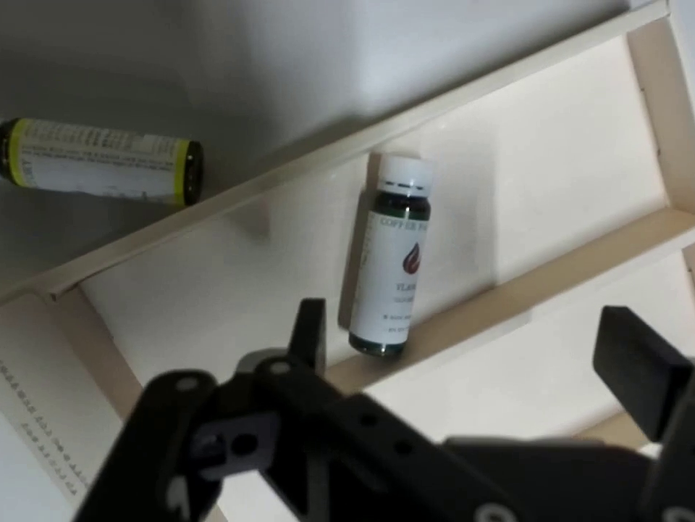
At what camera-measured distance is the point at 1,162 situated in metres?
0.179

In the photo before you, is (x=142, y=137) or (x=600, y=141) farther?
(x=600, y=141)

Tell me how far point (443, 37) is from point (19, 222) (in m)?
0.177

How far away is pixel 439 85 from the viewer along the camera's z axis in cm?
21.1

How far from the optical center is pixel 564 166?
21.7cm

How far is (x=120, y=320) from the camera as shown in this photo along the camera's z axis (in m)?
0.212

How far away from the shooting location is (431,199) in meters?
0.214

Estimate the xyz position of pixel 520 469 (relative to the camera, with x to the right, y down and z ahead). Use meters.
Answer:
(0.029, 0.035, 0.089)

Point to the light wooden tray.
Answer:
(572,133)

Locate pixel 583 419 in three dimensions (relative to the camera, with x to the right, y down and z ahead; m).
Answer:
(0.110, 0.074, 0.243)

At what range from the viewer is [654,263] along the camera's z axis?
0.745 ft

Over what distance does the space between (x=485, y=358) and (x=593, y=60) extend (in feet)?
0.426

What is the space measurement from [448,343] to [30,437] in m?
0.157

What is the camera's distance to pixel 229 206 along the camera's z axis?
0.191 m

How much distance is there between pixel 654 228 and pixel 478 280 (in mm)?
75

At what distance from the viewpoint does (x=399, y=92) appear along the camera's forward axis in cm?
21.0

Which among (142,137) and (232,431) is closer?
(232,431)

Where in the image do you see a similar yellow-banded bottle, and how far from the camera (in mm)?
(98,161), 181 mm

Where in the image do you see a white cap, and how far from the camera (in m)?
(405, 175), 0.204 m

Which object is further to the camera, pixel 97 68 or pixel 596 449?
pixel 97 68
